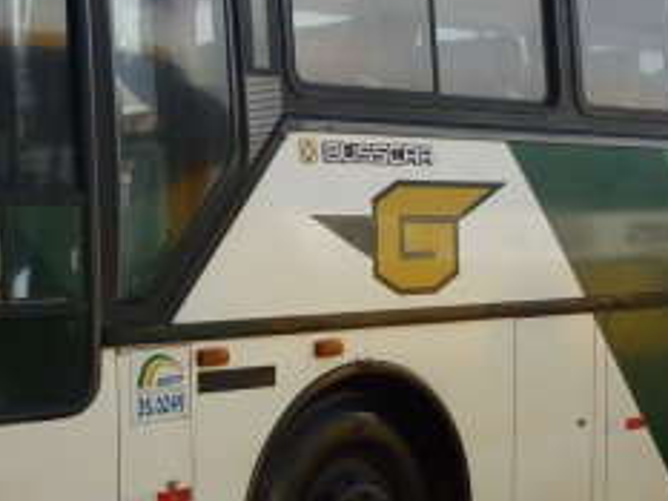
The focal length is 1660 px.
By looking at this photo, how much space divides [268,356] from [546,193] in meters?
1.82

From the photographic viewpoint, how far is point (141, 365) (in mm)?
5531

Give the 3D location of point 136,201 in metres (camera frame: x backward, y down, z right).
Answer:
(-5.58, -0.16, -0.67)

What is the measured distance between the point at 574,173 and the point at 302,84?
67.0 inches

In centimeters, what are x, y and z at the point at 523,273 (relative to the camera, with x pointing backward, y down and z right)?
(-712, 10, 81)

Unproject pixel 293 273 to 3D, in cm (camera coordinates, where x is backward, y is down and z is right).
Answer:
(-612, 8, -15)

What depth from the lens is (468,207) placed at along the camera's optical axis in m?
6.90

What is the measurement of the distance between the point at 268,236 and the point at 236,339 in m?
0.41

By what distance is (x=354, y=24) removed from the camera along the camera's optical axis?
6.52 m

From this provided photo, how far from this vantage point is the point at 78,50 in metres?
5.39

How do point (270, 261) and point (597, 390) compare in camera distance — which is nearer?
point (270, 261)

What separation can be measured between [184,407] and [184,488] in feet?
0.89

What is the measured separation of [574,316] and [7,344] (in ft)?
10.1

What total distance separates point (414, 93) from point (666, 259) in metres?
1.89

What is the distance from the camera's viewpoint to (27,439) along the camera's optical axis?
5151mm

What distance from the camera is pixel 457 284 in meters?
6.82

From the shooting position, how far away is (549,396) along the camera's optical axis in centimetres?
725

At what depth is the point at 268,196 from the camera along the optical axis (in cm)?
604

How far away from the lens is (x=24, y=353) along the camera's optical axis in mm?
5157

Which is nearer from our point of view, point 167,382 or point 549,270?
point 167,382
